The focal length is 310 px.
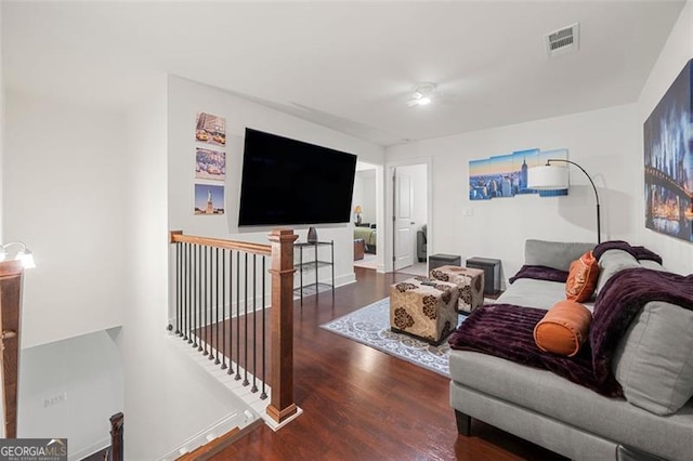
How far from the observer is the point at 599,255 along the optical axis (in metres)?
2.81

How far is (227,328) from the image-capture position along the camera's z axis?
3158 mm

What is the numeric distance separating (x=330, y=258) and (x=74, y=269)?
327 cm

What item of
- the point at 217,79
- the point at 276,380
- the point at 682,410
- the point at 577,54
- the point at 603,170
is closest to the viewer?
the point at 682,410

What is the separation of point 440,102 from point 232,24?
7.64 ft

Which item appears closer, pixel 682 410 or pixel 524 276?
pixel 682 410

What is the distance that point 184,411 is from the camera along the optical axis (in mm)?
2902

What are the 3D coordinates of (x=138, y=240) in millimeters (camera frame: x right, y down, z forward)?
(-2469, 122, 3635)

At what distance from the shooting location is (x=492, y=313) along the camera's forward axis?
2.07 metres

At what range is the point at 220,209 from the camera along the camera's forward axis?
132 inches

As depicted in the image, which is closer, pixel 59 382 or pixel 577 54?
pixel 577 54

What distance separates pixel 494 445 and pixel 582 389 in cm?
57

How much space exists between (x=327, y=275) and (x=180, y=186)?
8.22ft

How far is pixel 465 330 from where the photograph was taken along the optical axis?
1796 mm

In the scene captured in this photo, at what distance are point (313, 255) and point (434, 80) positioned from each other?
2861mm

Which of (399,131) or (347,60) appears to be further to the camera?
(399,131)

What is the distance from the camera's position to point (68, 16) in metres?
2.06

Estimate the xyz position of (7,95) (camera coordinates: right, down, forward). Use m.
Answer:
(-3.59, -1.43, 3.24)

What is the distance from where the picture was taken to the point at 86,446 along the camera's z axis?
15.8ft

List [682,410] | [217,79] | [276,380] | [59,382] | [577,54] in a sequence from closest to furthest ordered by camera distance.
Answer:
[682,410] → [276,380] → [577,54] → [217,79] → [59,382]

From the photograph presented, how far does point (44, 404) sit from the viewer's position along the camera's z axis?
14.7 feet

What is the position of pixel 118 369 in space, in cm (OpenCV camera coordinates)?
(-367, 224, 493)

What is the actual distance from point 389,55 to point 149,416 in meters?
4.34
